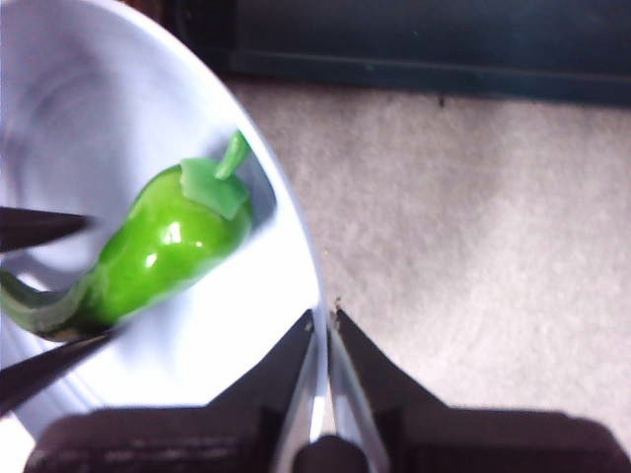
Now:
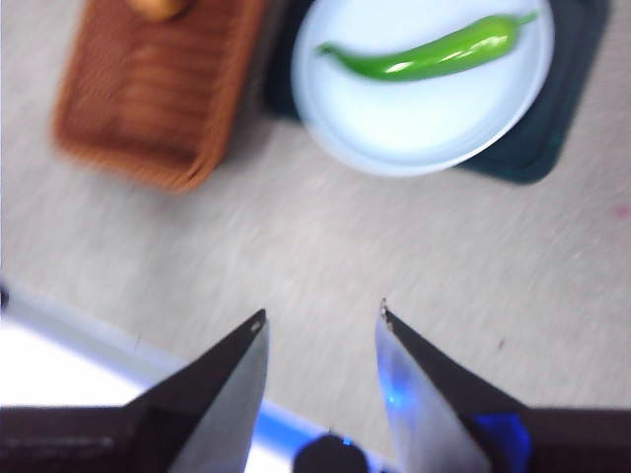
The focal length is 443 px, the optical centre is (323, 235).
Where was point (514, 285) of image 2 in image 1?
out of view
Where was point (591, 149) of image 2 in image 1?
out of view
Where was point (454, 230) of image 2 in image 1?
[546, 227]
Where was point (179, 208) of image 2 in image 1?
hidden
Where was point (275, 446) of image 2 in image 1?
out of view
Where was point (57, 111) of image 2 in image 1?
out of view
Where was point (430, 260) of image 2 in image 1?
[507, 290]
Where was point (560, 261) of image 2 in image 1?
out of view
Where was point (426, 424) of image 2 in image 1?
on the gripper
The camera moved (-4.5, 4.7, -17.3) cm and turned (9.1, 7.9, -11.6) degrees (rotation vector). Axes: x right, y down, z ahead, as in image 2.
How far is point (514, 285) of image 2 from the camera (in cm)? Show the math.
Match in image 1: out of view, so can't triangulate
Depth: about 34.6 cm
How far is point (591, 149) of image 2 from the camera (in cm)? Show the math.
Match in image 1: out of view, so can't triangulate
Depth: about 33.7 cm
